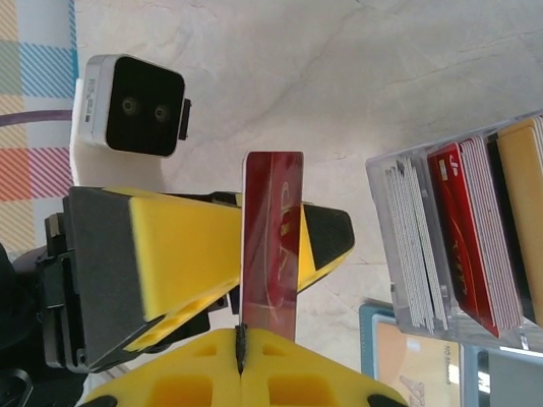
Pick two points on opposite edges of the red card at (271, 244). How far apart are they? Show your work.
True span: about 1.4 cm
Edges: (243, 244), (297, 245)
Span in the image = sqrt((297 - 243)^2 + (245 - 244)^2) = 54 px
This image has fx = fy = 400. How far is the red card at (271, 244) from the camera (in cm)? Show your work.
Distance = focal length * true span / span in the image = 400 * 1.4 / 54 = 10.4 cm
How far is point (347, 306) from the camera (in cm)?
31.1
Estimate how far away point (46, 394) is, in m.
0.233
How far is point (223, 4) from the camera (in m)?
0.382
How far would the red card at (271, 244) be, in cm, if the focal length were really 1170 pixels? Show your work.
Distance = focal length * true span / span in the image = 1170 * 1.4 / 54 = 30.3 cm
